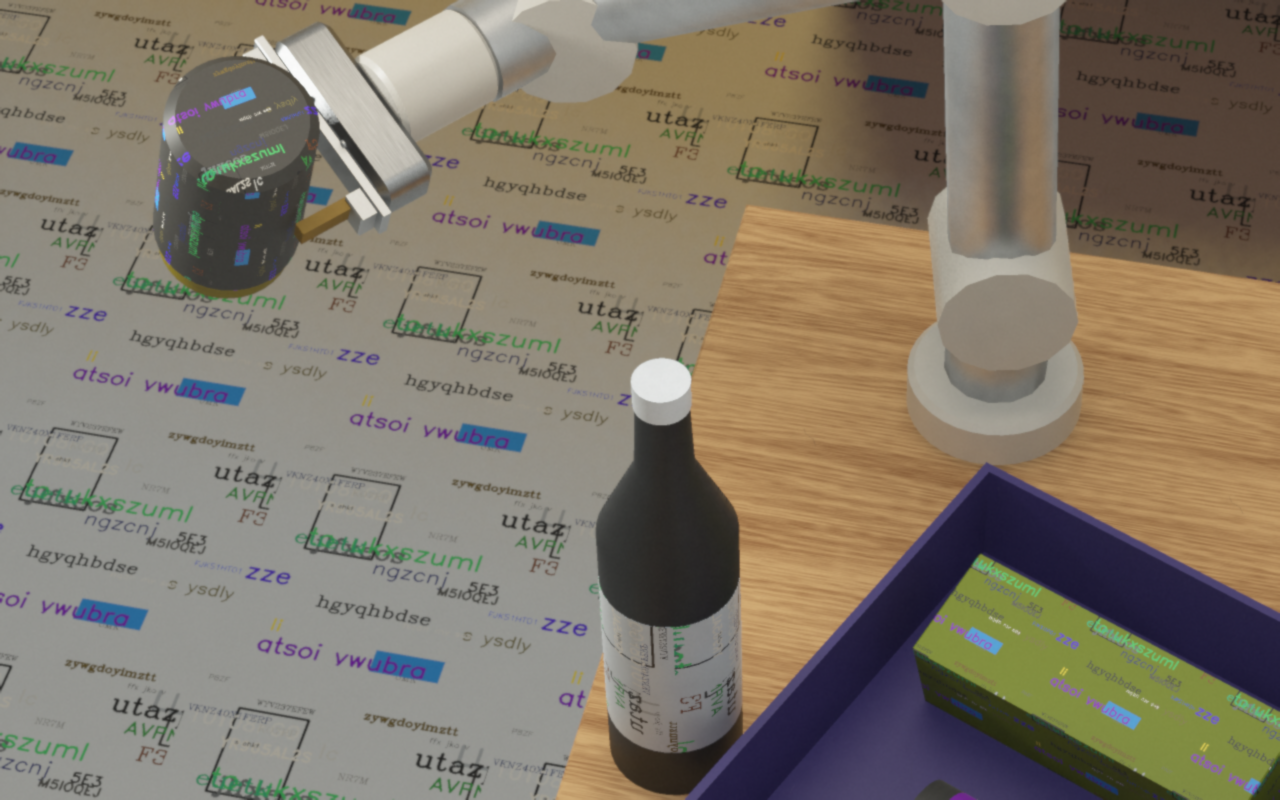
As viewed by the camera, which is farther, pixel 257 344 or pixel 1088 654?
pixel 257 344

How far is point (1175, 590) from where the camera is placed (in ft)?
6.271

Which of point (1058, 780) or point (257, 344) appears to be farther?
point (257, 344)

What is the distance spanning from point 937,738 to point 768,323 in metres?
0.342

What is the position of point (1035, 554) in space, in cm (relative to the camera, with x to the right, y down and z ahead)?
(23.1, 9.0, 197.4)

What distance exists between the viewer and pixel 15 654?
3.039 metres

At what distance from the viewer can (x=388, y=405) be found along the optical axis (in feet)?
10.594

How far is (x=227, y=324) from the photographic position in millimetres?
3309

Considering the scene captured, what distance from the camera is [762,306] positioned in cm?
215.1

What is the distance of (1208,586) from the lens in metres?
1.890

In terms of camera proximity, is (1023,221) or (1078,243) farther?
(1078,243)

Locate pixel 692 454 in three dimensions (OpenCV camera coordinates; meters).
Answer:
(0.027, 0.028, 1.734)

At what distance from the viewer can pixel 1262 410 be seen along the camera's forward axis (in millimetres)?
2077

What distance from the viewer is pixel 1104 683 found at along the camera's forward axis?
1846 millimetres

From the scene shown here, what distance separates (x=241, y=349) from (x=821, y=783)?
1497 millimetres

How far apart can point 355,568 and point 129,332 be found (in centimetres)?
38.8

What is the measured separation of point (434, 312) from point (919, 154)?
0.528 m
